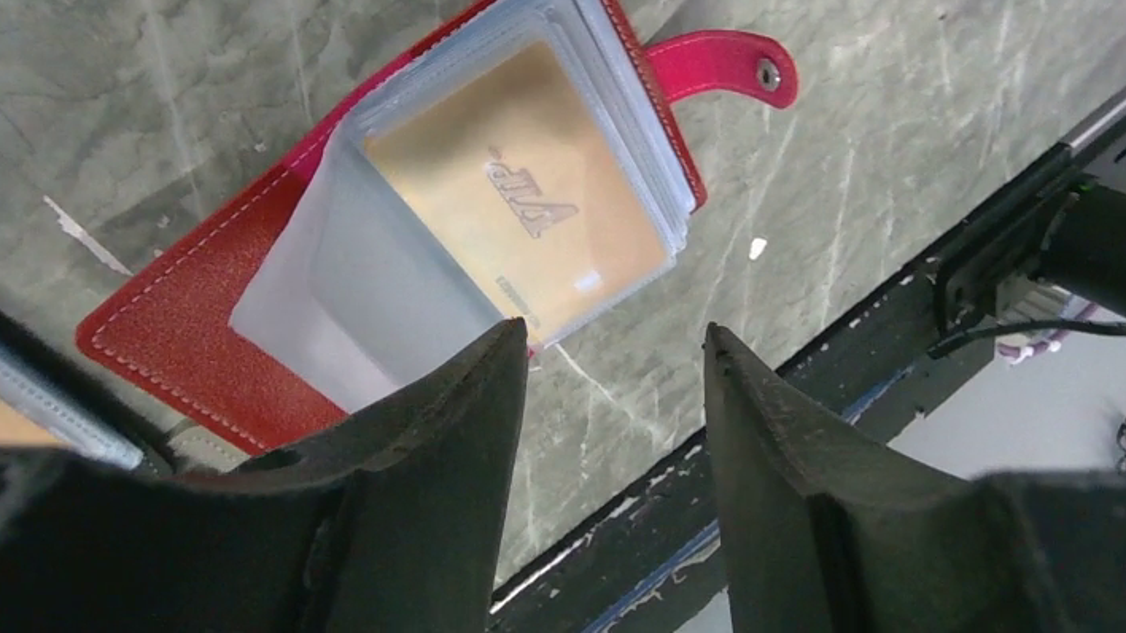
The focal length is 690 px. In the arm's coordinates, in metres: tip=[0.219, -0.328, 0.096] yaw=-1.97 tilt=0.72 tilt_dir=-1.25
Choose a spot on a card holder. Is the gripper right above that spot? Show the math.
Card holder: pixel (155, 334)
Where the gripper would land: (500, 237)
Error right in the image ≈ -0.085 m
Error up in the image ≈ -0.003 m
Image right, in the arm's axes = (cos(yaw), sin(yaw)) = (cos(-1.97), sin(-1.97)) = (-0.389, -0.921)
Image up, in the arm's axes = (-sin(yaw), cos(yaw)) = (0.921, -0.389)
Move = error right × image right + error up × image up = -0.085 × (-0.389, -0.921) + (-0.003) × (0.921, -0.389) = (0.030, 0.079) m
Target = tip + move = (0.219, -0.328) + (0.030, 0.079) = (0.249, -0.249) m
Distance to move = √(0.030² + 0.079²) = 0.085 m
Lined up (within 0.02 m)? 0.085 ≥ 0.02, so no
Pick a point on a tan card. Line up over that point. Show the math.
Tan card: pixel (501, 167)
Where the gripper would land: (500, 237)
Error right in the image ≈ 0.001 m
Error up in the image ≈ 0.021 m
Image right, in the arm's axes = (cos(yaw), sin(yaw)) = (cos(-1.97), sin(-1.97)) = (-0.389, -0.921)
Image up, in the arm's axes = (-sin(yaw), cos(yaw)) = (0.921, -0.389)
Move = error right × image right + error up × image up = 0.001 × (-0.389, -0.921) + 0.021 × (0.921, -0.389) = (0.019, -0.009) m
Target = tip + move = (0.219, -0.328) + (0.019, -0.009) = (0.238, -0.337) m
Distance to move = √(0.019² + (-0.009)²) = 0.021 m
Lined up before the move (within 0.02 m)? 0.021 ≥ 0.02, so no
